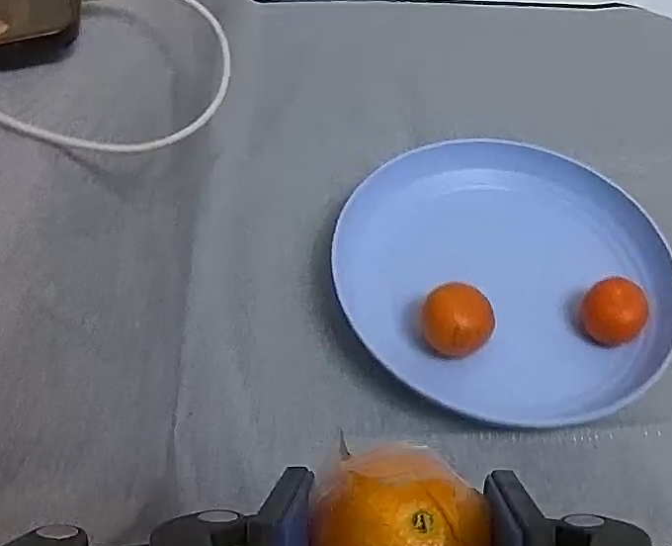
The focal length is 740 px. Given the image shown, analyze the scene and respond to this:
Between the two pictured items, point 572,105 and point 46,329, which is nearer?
point 46,329

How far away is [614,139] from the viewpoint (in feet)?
1.635

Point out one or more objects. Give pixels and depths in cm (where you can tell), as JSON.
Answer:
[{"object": "large orange", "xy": [399, 541], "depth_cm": 11.6}, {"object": "blue plate", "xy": [506, 173], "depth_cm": 45.3}, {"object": "white cable", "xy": [148, 146]}]

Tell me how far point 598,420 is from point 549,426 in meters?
0.027

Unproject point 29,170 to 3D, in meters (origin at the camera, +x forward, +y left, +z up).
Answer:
(0.273, 0.122, 0.041)

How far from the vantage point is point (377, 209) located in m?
0.430

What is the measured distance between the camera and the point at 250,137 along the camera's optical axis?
49.2 cm

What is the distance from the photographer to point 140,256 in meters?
0.329

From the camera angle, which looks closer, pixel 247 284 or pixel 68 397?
pixel 68 397

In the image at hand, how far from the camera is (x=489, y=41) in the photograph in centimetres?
56.9

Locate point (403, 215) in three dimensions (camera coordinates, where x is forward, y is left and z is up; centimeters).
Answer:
(43.3, -4.0, 3.4)

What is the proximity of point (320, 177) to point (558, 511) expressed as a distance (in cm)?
25.2

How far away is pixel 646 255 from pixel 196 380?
268 millimetres

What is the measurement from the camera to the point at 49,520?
23.9cm

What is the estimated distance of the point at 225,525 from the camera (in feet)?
0.330

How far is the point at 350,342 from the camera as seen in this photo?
0.389 m

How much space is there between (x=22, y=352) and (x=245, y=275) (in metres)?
0.183
